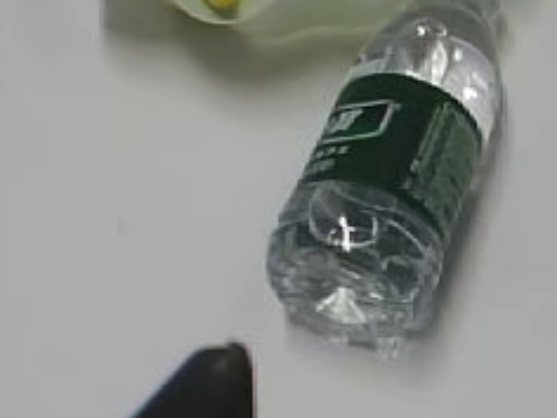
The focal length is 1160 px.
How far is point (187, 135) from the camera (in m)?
0.483
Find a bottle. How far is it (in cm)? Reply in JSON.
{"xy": [357, 249], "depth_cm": 38.1}
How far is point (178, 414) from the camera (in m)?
0.100
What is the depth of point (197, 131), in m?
0.485
